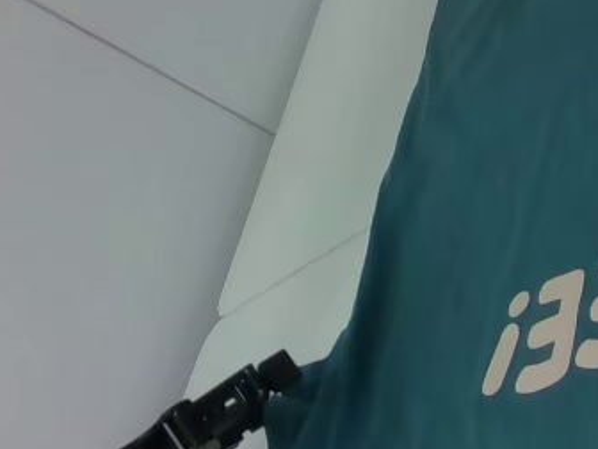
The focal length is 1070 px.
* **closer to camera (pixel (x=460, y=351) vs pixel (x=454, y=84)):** pixel (x=460, y=351)
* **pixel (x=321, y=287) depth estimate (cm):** 73.3
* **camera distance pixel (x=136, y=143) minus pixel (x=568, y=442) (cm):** 59.5
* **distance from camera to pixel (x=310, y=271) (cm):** 76.7
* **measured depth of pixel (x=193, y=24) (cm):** 105.1
